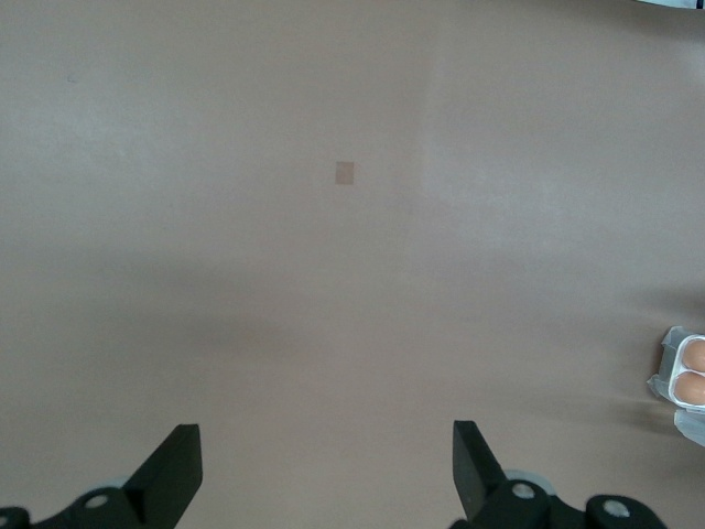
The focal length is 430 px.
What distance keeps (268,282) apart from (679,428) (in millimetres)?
578

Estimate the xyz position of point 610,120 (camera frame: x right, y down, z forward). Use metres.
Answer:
(0.337, -0.196, 0.559)

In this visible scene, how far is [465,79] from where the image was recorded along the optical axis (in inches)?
21.67

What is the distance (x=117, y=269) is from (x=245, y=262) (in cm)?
17.2

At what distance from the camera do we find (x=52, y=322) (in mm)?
572

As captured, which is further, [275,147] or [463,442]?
[275,147]

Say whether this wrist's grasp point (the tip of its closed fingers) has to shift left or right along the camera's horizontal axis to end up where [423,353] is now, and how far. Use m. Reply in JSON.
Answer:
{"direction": "right", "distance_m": 0.103}

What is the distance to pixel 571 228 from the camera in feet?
1.878

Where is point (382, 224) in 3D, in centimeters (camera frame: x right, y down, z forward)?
(3.6, -6.0, 56.7)

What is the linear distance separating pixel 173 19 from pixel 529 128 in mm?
479

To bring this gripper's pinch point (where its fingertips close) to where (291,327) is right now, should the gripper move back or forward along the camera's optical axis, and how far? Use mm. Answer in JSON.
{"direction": "forward", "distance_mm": 415}

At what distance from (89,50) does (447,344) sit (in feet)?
1.981

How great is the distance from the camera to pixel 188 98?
54.7 centimetres

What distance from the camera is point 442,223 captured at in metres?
0.569

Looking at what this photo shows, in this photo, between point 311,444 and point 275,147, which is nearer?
point 275,147

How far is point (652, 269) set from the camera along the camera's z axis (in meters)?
0.580

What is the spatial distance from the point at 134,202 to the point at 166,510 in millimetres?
521

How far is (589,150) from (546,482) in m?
0.466

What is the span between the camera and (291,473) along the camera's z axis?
60.1 cm

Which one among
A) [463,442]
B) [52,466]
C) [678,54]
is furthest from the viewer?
[52,466]

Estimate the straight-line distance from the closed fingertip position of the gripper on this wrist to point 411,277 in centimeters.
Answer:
42.3

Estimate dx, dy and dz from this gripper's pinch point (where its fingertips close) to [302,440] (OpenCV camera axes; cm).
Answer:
(-6.5, 17.7, 43.2)

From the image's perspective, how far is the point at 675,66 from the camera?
55.3cm

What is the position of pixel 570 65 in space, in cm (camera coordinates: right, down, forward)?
(27.9, -26.5, 55.1)

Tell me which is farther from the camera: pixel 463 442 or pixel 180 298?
pixel 180 298

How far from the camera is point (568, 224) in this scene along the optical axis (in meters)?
0.572

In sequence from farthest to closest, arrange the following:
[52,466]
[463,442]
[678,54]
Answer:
1. [52,466]
2. [678,54]
3. [463,442]
